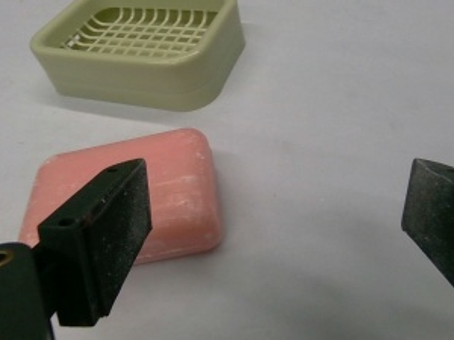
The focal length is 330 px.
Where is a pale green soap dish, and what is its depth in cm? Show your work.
Position in the image: (141, 46)
Edge pixels: (30, 45), (241, 50)
Size in pixels = √((241 − 30)² + (50 − 45)²) = 211 px
Actual size ≈ 13.0 cm
Depth = focal length × actual size / size in pixels = 330 × 13.0 / 211 = 20.3 cm
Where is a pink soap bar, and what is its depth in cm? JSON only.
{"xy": [174, 151], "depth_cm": 13.8}
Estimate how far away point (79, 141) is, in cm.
19.2
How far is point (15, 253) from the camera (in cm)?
6.1
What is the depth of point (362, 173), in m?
0.156
